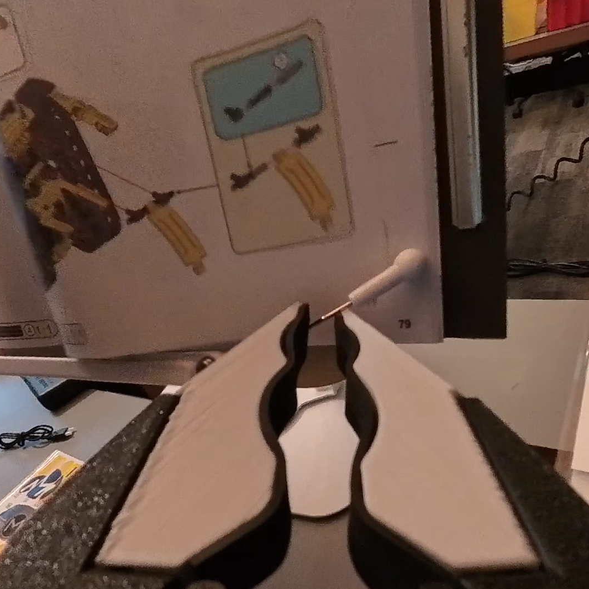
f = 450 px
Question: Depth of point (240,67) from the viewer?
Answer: ~14.9 centimeters

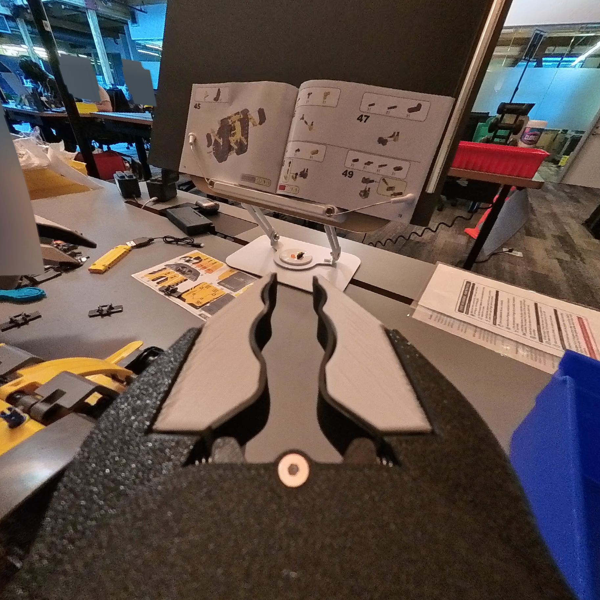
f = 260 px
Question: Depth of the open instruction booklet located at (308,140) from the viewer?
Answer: ~31.6 centimeters

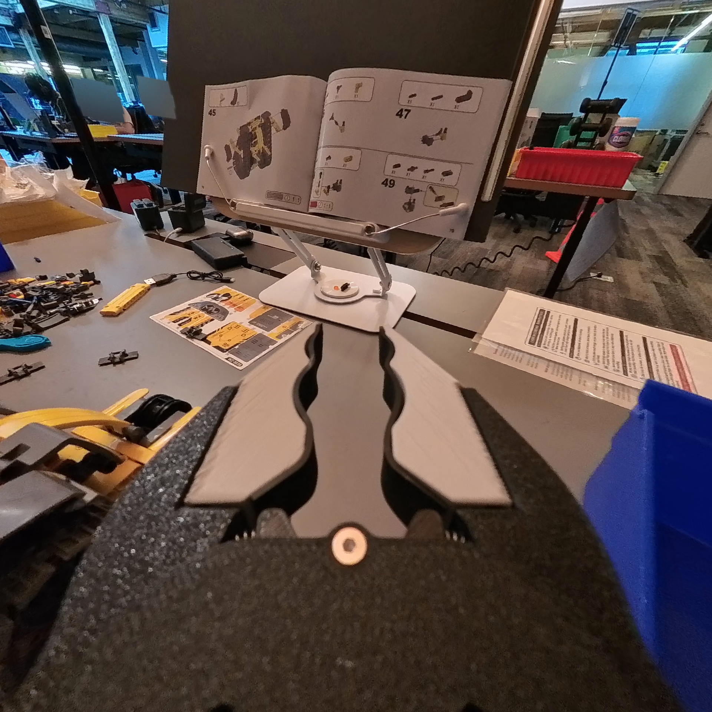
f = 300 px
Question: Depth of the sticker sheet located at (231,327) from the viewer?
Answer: ~41.1 centimeters

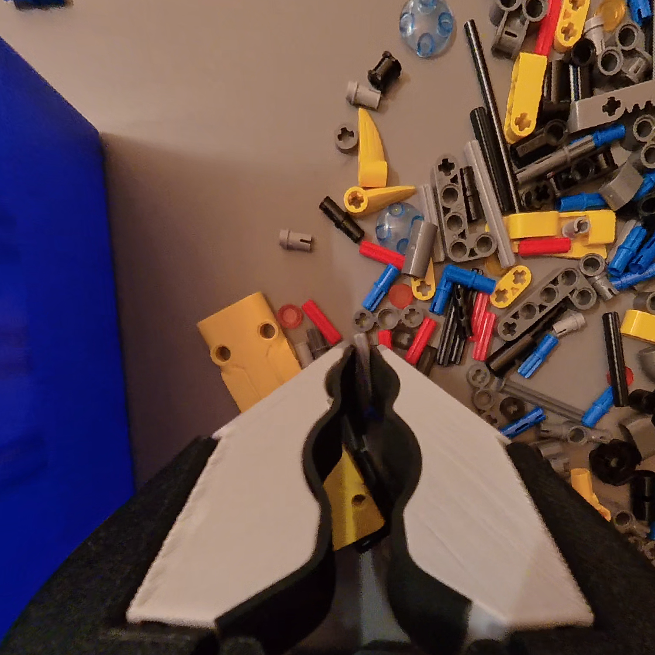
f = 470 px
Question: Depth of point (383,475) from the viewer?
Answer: ~15.6 centimeters

